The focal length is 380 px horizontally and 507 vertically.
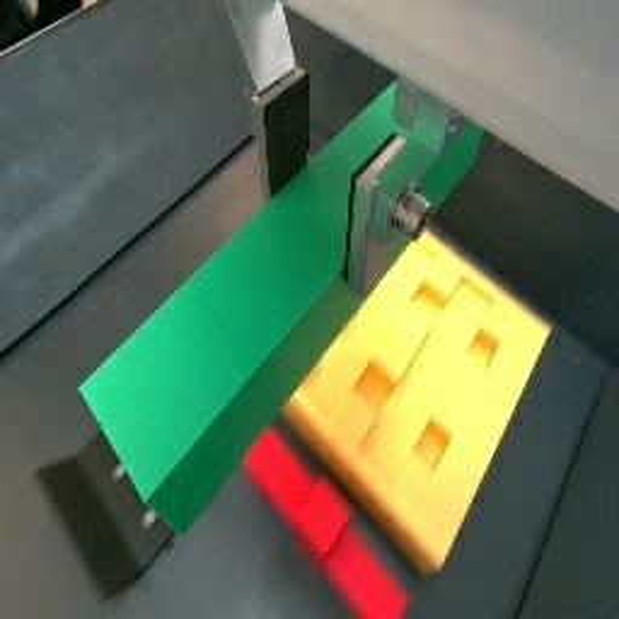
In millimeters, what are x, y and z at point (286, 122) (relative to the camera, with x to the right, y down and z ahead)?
(-6, -57, 152)

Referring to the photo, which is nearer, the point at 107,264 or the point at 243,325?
the point at 243,325

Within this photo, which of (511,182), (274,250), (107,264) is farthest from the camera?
(107,264)

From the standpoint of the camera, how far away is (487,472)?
39.3 centimetres

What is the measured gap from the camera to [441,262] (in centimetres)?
43.9

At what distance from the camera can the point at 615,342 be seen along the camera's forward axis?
42.1 cm

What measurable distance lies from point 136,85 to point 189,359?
487 mm

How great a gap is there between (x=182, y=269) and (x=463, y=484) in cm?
37.8

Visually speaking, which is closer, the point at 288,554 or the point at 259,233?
the point at 259,233

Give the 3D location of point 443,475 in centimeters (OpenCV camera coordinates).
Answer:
(12.7, 11.2, 33.9)

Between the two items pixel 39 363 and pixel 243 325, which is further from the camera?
pixel 39 363

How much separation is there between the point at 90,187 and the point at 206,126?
175 millimetres

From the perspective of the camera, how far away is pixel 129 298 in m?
0.479

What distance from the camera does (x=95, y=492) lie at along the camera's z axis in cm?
37.5

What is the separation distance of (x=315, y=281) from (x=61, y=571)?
0.366m

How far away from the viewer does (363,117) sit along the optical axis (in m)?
0.189

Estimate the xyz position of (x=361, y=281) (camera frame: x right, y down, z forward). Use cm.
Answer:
(2.2, -0.8, 14.3)

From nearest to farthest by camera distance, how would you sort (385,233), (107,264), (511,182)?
1. (385,233)
2. (511,182)
3. (107,264)

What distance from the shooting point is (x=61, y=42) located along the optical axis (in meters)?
0.467

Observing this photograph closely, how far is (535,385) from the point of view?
0.433 m

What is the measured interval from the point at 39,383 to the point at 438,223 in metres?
0.519

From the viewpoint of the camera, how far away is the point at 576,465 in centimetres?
38.7

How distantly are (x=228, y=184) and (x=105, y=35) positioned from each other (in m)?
0.211
